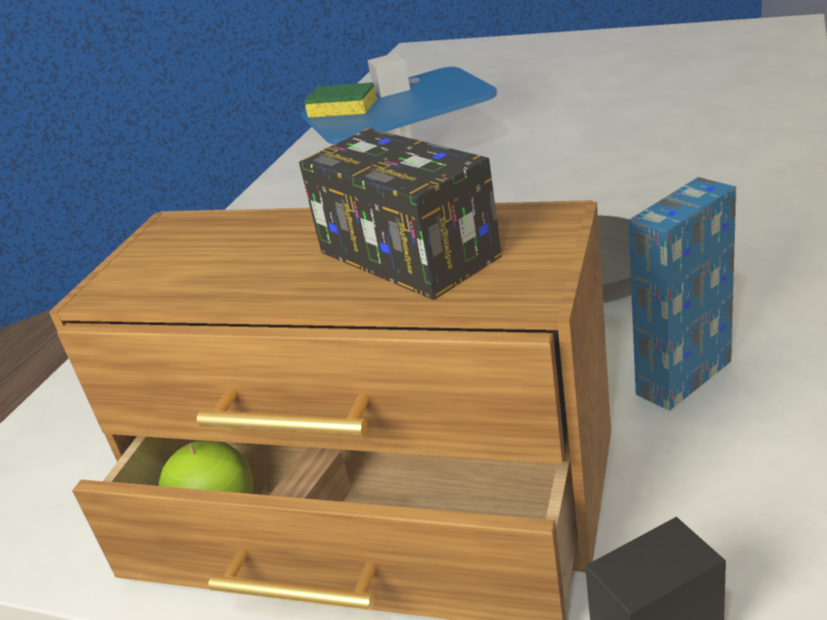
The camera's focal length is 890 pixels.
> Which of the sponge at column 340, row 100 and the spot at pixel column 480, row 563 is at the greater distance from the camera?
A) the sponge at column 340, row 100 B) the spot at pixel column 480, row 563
A
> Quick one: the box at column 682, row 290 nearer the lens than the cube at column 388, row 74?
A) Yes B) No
A
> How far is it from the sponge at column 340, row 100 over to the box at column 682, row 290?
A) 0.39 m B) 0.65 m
B
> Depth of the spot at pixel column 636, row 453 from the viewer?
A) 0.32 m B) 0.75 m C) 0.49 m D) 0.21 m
B
